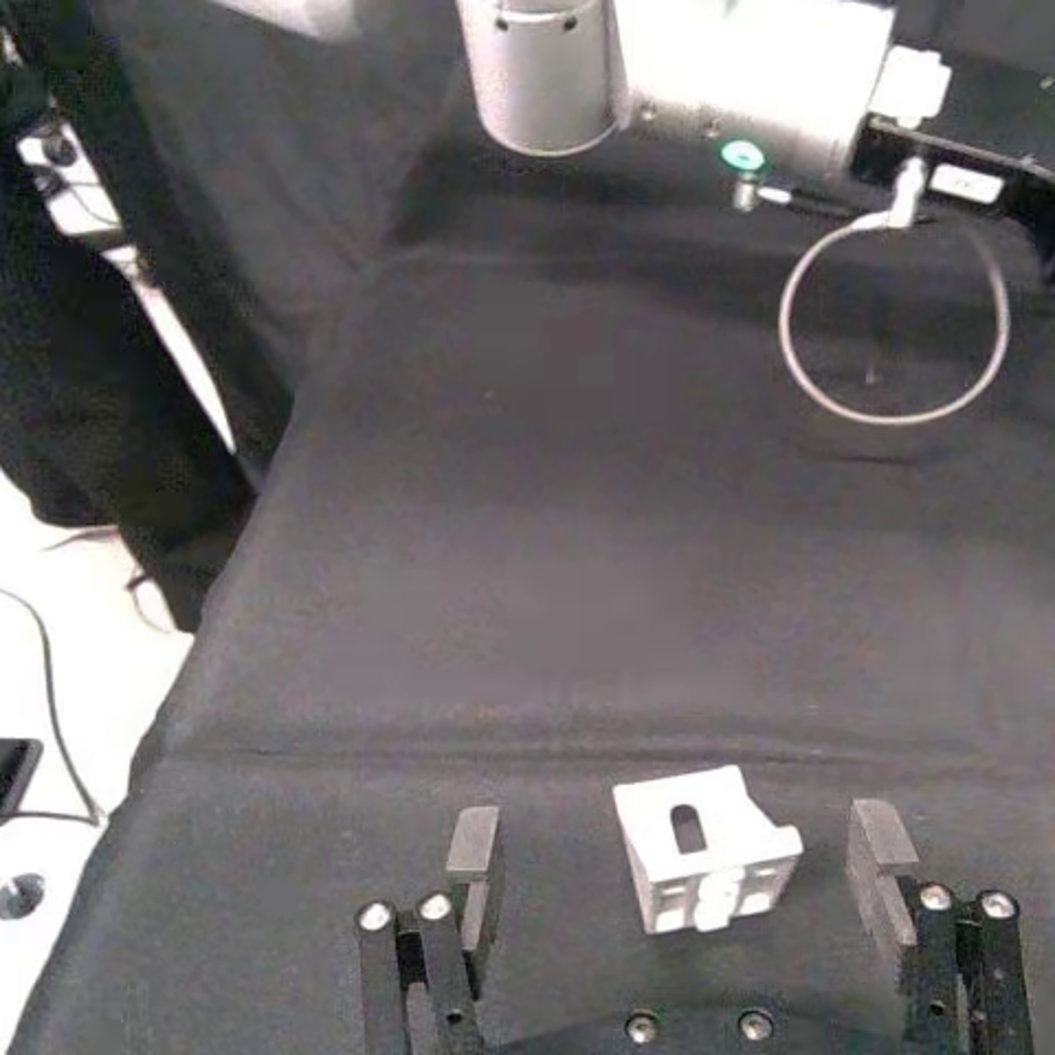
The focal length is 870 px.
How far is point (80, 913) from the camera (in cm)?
22.0
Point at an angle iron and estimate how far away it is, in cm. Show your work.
Pixel: (706, 849)
Edges: (631, 866), (793, 827)
Size in pixels = sqrt((793 - 631)^2 + (866 - 827)^2) = 167 px
Real size: about 3.9 cm
Distance = focal length * real size / size in pixels = 870 * 3.9 / 167 = 20.3 cm
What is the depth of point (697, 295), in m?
0.414
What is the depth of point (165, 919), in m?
0.219
